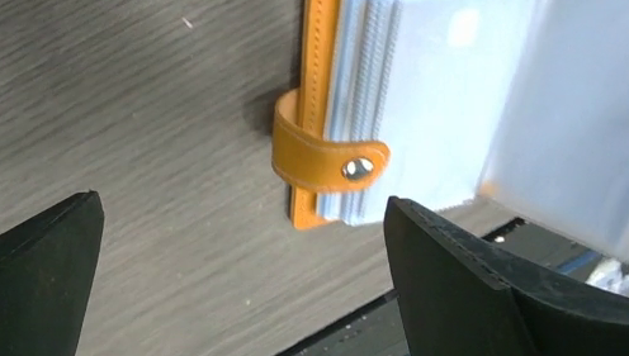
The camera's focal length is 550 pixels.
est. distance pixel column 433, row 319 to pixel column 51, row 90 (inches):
4.5
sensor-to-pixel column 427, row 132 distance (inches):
7.8
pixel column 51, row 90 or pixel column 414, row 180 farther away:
pixel column 414, row 180
